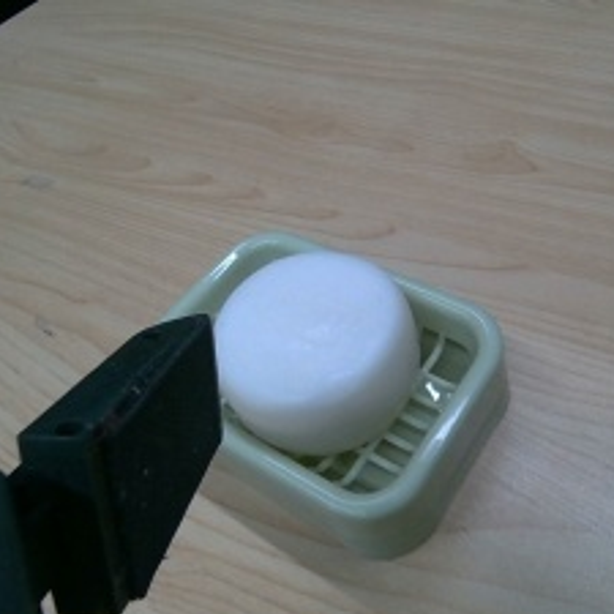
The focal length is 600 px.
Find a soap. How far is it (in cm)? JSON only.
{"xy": [315, 353], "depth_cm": 17.7}
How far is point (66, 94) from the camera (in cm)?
41.3
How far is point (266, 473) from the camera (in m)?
0.181
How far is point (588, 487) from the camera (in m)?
0.193
